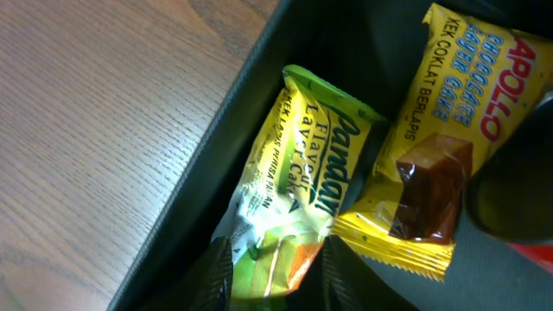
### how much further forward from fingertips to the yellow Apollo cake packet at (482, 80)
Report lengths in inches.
About 1.1in.

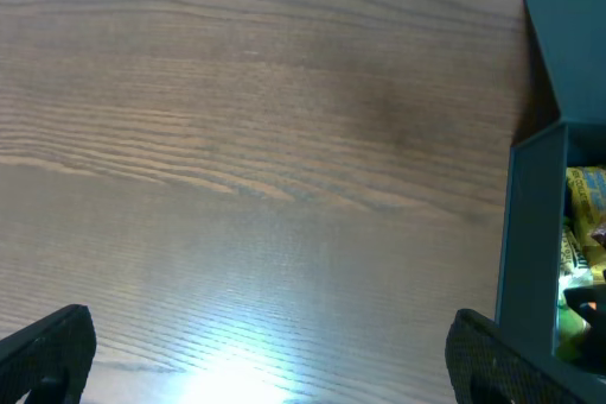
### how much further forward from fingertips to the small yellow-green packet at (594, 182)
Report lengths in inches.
About 9.0in.

